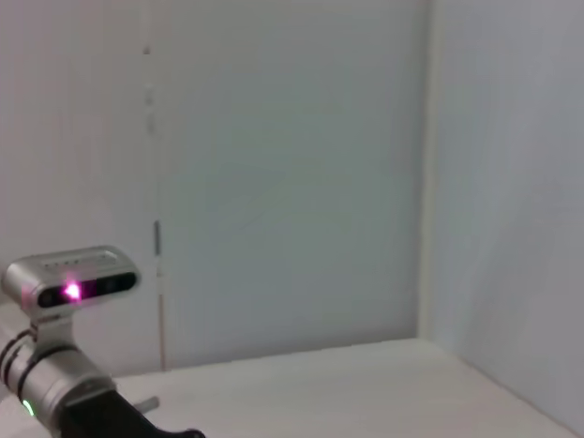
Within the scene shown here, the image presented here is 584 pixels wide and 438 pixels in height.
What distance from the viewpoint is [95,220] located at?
0.735 m

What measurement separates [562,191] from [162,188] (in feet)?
1.601

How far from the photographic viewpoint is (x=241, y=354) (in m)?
0.837

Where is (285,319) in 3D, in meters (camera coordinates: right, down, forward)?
(-0.010, 0.150, 0.845)

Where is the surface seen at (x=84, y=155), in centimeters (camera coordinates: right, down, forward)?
(-25.7, -7.9, 71.2)

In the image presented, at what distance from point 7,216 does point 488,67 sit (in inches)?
24.96

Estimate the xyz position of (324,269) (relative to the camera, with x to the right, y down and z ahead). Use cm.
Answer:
(4.9, 7.6, 84.4)

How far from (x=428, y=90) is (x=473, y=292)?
29.7 cm

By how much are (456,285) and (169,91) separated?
496mm

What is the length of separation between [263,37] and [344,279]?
14.48 inches

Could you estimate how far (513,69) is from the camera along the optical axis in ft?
2.295

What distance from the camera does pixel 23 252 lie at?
72.1cm

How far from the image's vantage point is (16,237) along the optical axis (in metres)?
0.714

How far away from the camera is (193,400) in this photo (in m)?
0.709

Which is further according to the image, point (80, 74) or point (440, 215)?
point (440, 215)

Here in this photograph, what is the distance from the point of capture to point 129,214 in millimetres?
745

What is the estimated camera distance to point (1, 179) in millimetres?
695

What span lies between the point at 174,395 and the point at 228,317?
13.8 cm

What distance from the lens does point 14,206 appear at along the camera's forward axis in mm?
706

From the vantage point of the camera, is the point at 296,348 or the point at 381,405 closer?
the point at 381,405

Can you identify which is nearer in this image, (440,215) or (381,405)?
(381,405)
